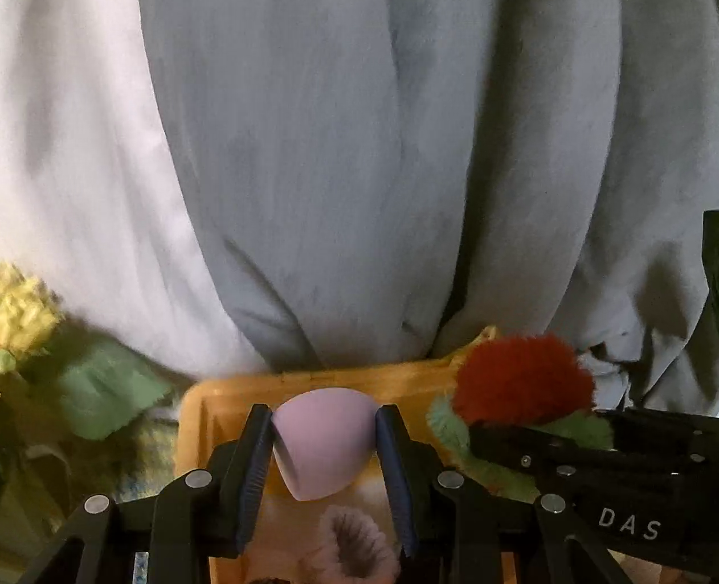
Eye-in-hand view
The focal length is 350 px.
the surface at (461, 394)-the surface at (415, 205) closer to camera - the surface at (461, 394)
the surface at (523, 170)-the surface at (486, 463) closer to camera - the surface at (486, 463)
the surface at (469, 292)-the surface at (50, 380) closer to camera - the surface at (50, 380)
camera-to-surface at (415, 246) distance - 0.238m
range the surface at (469, 292) to the surface at (415, 205) - 0.093m
